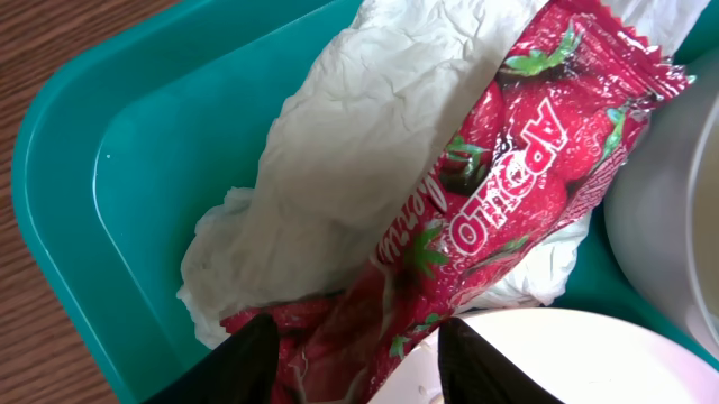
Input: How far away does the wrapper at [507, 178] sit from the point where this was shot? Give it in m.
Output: around 0.074 m
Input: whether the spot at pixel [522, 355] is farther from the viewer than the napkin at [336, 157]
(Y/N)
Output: Y
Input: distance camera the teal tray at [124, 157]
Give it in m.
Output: around 0.130 m
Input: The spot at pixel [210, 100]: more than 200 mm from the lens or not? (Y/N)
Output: N
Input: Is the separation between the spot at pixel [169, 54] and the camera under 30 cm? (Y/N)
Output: Y
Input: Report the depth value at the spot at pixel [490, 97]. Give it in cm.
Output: around 7.3 cm
